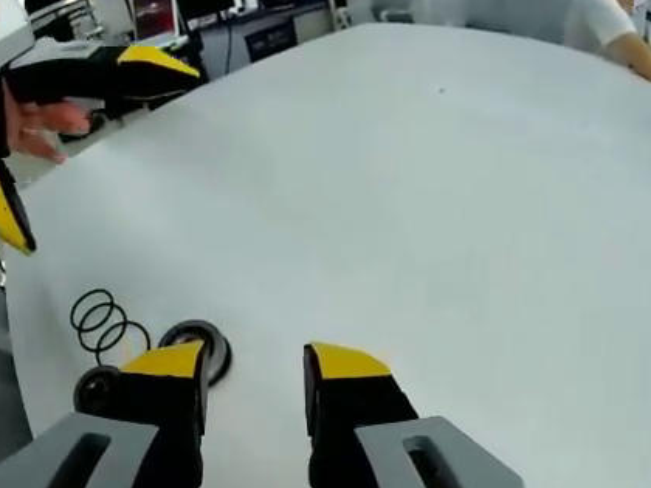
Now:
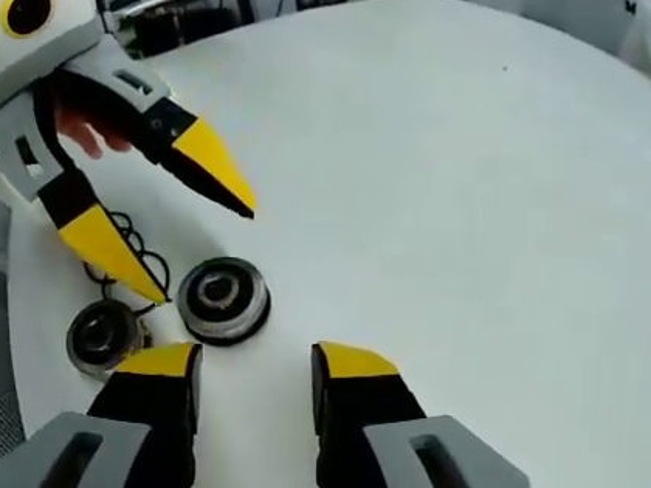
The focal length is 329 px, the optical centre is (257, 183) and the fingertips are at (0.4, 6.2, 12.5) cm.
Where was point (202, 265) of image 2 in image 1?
[174, 328]
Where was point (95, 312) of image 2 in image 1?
[93, 376]
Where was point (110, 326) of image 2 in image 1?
[107, 384]
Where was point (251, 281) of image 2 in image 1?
[213, 338]
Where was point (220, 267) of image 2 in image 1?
[190, 328]
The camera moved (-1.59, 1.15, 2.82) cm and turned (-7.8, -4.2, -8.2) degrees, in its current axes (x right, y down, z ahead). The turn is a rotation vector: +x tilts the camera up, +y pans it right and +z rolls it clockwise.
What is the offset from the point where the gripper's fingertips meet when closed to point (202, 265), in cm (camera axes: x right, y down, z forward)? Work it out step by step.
In image 1: (174, 328)
Lens distortion: too large to triangulate
Depth by eye: about 15.2 cm
Right of the camera = (x - centre x) * depth / focal length = (202 - 257) * 15.2 / 329 = -2.5 cm
Down from the camera = (y - centre y) * depth / focal length = (265 - 183) * 15.2 / 329 = 3.8 cm
From the fingertips = (right, down, depth) - fingertips = (-2.5, 3.8, 15.2) - (0.4, 6.2, 12.5) = (-2.9, -2.4, 2.7) cm
Between the fingers? no
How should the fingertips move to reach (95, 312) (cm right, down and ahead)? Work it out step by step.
In image 1: (93, 376)
Lens distortion: too large to triangulate
Depth by eye: about 13.8 cm
Right of the camera: about -7.9 cm
Down from the camera: about 6.3 cm
From the fingertips = (right, down, depth) - fingertips = (-7.9, 6.3, 13.8) - (0.4, 6.2, 12.5) = (-8.3, 0.1, 1.3) cm
Between the fingers? no
